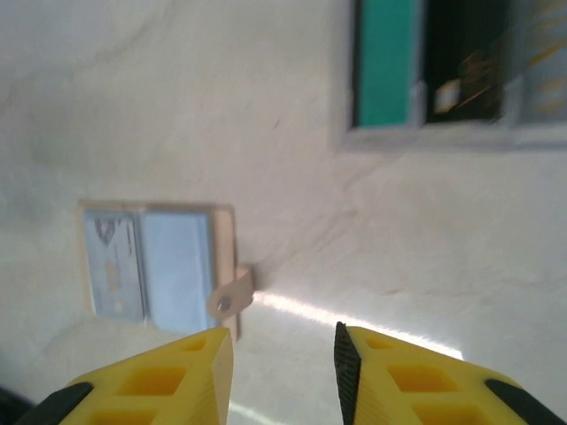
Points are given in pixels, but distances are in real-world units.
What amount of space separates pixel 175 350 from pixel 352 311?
0.171 metres

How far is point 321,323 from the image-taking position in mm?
237

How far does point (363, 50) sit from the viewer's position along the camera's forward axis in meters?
0.176

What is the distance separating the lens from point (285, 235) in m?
0.236

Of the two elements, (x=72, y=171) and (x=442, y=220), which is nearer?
(x=442, y=220)

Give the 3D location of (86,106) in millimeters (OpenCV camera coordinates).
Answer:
(-160, -89, 286)

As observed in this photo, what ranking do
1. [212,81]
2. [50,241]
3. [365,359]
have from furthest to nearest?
[50,241] → [212,81] → [365,359]

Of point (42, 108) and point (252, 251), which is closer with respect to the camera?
point (252, 251)

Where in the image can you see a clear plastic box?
(452, 71)

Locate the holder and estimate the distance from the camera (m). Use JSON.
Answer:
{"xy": [155, 266], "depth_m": 0.272}

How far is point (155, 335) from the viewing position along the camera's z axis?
29.9 cm

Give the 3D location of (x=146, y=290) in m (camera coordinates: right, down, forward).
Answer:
(-0.107, 0.063, 0.281)

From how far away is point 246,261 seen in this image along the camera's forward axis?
9.92 inches

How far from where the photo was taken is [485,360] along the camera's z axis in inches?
7.92

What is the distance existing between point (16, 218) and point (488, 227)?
1.346 feet

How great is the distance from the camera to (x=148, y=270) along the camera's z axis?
0.907 feet

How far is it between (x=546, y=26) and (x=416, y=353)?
0.436ft

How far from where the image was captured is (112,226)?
11.18 inches

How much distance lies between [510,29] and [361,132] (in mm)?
74
